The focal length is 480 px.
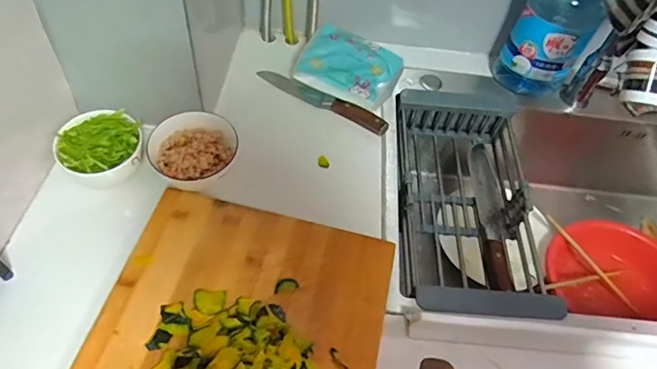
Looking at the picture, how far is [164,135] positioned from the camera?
25.67 inches

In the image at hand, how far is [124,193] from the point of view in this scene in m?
0.720

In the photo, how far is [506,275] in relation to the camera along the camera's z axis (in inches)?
28.08

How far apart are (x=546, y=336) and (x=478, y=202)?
276 millimetres

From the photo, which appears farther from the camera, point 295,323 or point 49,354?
point 49,354

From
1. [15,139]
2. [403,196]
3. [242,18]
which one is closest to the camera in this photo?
[15,139]

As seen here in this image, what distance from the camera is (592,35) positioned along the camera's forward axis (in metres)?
0.689

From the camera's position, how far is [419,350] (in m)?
0.556

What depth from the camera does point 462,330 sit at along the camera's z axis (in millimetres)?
558

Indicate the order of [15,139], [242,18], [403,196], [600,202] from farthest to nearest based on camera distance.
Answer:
[600,202]
[242,18]
[403,196]
[15,139]

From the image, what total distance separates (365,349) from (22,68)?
501 mm

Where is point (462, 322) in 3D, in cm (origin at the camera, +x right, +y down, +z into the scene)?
(15.2, 15.6, 54.7)

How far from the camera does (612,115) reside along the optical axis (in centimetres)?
82.4

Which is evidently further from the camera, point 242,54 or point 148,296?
point 242,54

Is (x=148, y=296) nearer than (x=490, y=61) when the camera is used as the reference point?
Yes

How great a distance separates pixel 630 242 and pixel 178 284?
0.760 metres

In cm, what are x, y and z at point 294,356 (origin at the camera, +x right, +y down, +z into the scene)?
(-3.6, 18.1, 50.6)

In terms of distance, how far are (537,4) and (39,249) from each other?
77.9 centimetres

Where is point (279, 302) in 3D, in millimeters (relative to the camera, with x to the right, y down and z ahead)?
(-57, 135, 555)

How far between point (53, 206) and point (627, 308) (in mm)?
913

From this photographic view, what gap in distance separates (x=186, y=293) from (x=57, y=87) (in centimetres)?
31.8

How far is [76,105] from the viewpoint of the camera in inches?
26.52

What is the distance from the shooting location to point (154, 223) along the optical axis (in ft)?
1.971
